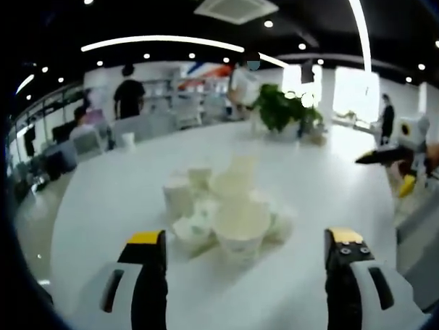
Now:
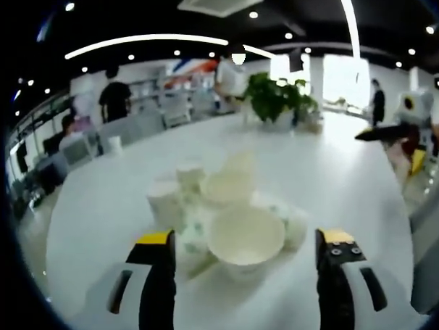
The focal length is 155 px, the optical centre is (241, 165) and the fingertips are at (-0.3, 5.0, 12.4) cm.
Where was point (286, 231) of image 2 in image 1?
[273, 223]
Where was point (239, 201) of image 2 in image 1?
[241, 196]
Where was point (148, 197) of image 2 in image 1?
[163, 188]
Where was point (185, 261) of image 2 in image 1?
[190, 241]
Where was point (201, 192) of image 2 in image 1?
[209, 187]
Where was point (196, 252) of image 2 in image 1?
[201, 234]
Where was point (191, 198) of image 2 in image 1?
[199, 193]
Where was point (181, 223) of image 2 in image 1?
[190, 210]
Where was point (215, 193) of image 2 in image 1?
[221, 188]
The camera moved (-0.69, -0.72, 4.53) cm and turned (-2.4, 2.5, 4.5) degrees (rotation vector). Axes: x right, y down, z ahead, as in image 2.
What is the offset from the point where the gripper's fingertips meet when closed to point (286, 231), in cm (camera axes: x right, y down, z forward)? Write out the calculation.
Same point in image 1: (273, 223)
Lens distortion: too large to triangulate
Depth: about 17.9 cm
Right of the camera: about 5.8 cm
Down from the camera: about 8.3 cm
Offset = (right, down, depth) - fingertips = (5.8, 8.3, 17.9) - (-0.3, 5.0, 12.4) = (6.1, 3.3, 5.5) cm
Would the fingertips close on that exact spot? no
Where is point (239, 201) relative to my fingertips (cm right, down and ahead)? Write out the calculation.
Same point in image 1: (241, 196)
Lens distortion: too large to triangulate
Depth: about 18.8 cm
Right of the camera = (x - centre x) * depth / focal length = (239 - 241) * 18.8 / 155 = -0.2 cm
Down from the camera = (y - centre y) * depth / focal length = (201 - 165) * 18.8 / 155 = 4.4 cm
Offset = (right, down, depth) - fingertips = (-0.2, 4.4, 18.8) - (-0.3, 5.0, 12.4) = (0.1, -0.6, 6.4) cm
Would the fingertips close on that exact spot? no
